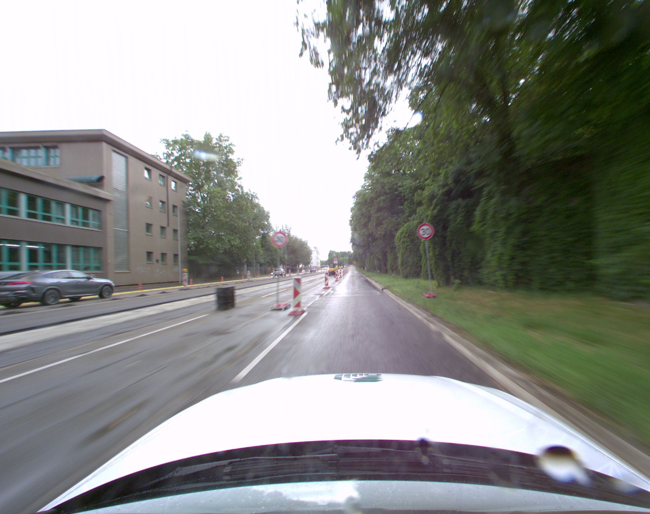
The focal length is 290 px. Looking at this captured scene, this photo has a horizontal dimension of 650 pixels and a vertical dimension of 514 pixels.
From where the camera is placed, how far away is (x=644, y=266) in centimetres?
500

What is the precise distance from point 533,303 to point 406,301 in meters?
4.83

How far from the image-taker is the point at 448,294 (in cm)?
1013

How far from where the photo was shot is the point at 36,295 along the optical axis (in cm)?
1434

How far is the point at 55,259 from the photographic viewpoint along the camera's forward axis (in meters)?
28.6

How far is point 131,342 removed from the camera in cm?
662

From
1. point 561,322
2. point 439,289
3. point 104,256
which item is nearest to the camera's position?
point 561,322

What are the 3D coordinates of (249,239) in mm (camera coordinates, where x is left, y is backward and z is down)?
(13722, -55996, -3135)

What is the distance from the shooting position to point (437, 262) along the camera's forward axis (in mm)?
15010

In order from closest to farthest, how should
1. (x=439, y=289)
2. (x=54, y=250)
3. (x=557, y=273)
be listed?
(x=557, y=273) → (x=439, y=289) → (x=54, y=250)

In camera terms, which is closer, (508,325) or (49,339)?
(508,325)

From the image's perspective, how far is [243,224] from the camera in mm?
57197

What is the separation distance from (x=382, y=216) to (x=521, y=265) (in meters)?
27.3

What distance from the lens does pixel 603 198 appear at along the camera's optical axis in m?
6.33

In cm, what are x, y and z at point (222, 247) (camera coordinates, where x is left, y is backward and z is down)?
(1633, -4934, -156)

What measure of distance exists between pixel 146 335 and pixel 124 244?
115 ft

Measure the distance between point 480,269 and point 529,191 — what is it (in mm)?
3399

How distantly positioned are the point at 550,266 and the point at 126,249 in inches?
1639

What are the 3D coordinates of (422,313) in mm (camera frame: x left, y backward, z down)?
(-2877, -8106, 1621)

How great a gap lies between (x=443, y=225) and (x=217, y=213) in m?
40.9

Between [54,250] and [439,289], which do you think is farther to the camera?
[54,250]

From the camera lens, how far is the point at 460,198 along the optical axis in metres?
15.1

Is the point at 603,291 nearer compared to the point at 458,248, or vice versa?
the point at 603,291
